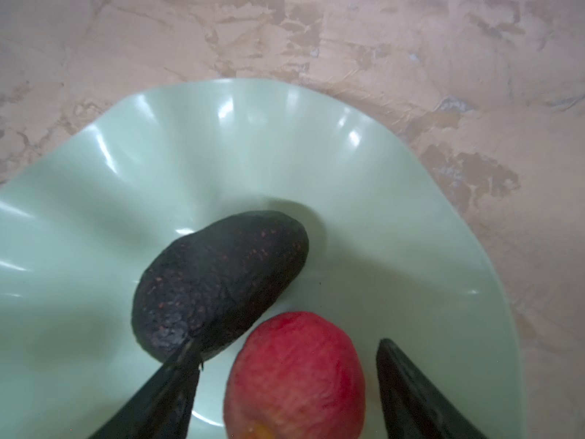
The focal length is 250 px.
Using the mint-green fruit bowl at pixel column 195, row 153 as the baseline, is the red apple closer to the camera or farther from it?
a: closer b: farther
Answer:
a
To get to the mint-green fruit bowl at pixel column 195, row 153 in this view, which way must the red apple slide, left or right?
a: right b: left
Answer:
b
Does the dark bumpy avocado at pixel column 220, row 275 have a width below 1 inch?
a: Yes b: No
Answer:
b
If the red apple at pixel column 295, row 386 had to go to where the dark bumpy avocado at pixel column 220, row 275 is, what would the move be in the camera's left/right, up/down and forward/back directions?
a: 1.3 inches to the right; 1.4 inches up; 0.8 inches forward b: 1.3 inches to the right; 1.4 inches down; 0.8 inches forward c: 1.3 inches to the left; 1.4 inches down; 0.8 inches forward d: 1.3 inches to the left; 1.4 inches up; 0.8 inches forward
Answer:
d
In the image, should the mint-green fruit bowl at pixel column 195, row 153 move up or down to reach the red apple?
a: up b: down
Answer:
b
